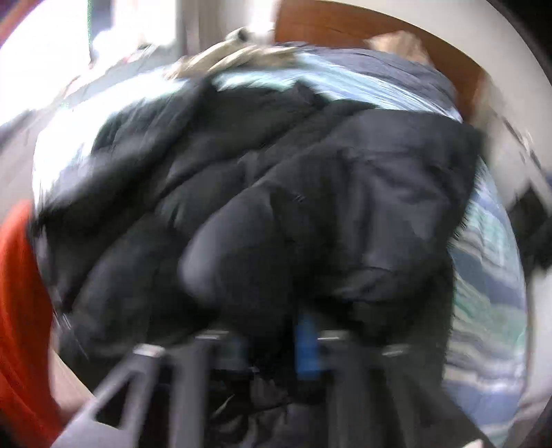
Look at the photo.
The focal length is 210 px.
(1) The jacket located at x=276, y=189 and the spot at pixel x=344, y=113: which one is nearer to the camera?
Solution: The jacket located at x=276, y=189
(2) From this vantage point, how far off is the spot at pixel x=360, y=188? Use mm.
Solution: 138 millimetres
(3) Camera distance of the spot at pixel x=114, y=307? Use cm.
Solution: 9.5 centimetres
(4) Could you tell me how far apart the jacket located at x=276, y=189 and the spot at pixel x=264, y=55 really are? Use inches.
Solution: 35.1 inches
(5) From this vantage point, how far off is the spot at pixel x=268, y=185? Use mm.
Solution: 134 millimetres
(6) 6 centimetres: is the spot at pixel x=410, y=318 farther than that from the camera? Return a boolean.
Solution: True
